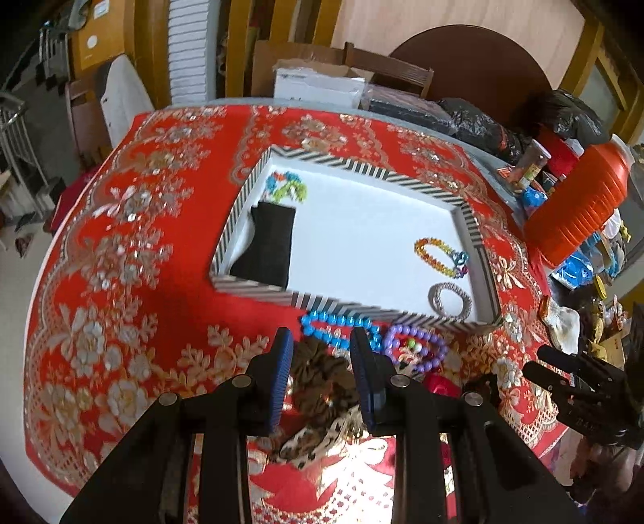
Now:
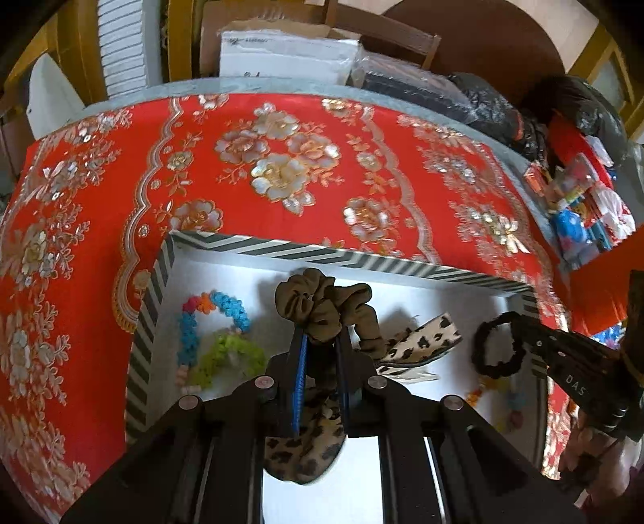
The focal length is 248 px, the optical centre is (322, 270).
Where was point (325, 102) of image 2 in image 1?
[341, 116]
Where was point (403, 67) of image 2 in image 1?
[401, 96]
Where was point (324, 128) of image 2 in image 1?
[340, 129]
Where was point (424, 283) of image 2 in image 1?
[385, 185]
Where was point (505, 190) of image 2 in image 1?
[468, 170]
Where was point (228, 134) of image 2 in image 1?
[288, 126]
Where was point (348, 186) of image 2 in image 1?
[350, 152]
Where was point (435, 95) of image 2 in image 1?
[421, 114]
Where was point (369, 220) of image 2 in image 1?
hidden
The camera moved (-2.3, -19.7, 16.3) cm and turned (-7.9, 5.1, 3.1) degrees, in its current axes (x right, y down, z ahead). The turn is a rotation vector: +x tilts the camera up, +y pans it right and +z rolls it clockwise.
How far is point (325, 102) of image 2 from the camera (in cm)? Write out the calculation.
Same point in image 1: (341, 116)
Lens distortion: too large to triangulate
Estimated depth ≈ 28.7 cm
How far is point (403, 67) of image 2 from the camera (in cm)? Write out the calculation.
Same point in image 1: (401, 96)
Lens distortion: too large to triangulate
Estimated depth ≈ 44.2 cm
